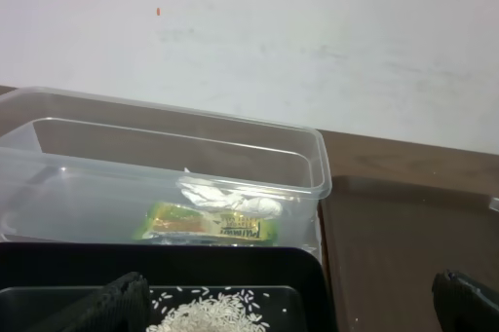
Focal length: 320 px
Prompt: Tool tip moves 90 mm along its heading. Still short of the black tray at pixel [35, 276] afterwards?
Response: yep

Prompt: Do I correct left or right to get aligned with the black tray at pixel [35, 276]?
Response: Left.

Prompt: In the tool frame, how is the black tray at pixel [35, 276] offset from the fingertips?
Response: Left 205 mm, then down 112 mm, then forward 120 mm.

